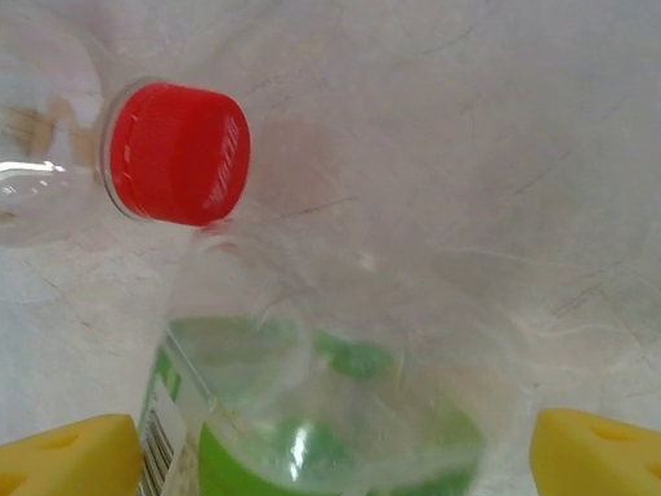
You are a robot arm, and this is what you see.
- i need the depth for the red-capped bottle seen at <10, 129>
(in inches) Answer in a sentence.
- In this image, the depth of the red-capped bottle seen at <10, 129> is roughly 4.2 inches.
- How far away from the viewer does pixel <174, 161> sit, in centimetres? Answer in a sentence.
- Pixel <174, 161> lies at roughly 10.2 centimetres from the camera.
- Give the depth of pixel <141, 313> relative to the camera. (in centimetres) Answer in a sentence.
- In this image, the depth of pixel <141, 313> is roughly 16.1 centimetres.
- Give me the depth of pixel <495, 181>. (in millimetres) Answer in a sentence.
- Along the camera's viewing axis, pixel <495, 181> is 119 millimetres out.
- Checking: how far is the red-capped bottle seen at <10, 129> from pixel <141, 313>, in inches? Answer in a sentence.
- As the crow flies, the red-capped bottle seen at <10, 129> to pixel <141, 313> is 2.8 inches.
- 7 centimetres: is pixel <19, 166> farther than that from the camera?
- Yes
